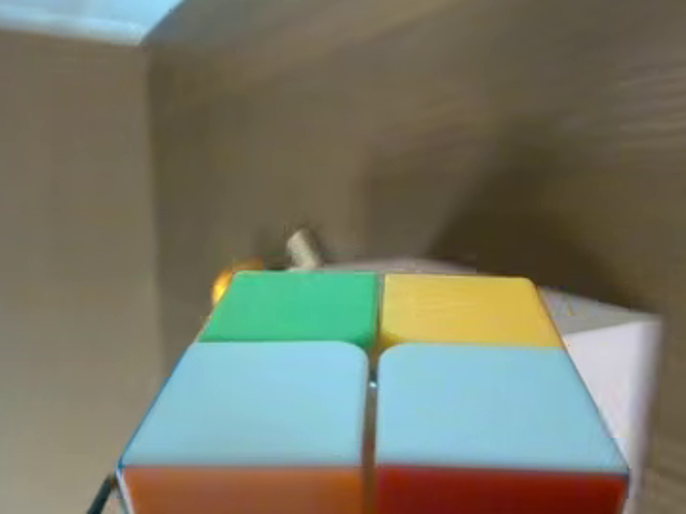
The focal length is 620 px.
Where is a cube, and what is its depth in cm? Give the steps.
Pixel: (500, 463)
Opposite edges: (375, 488), (624, 495)
Apparent span = √((624 − 375)² + (495 − 488)²) = 249 px
Physical span ≈ 2.5 cm
Distance = focal length × physical span / apparent span = 620 × 2.5 / 249 = 6.2 cm
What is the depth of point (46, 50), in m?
0.93
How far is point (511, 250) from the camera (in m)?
0.36
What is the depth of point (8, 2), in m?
0.87
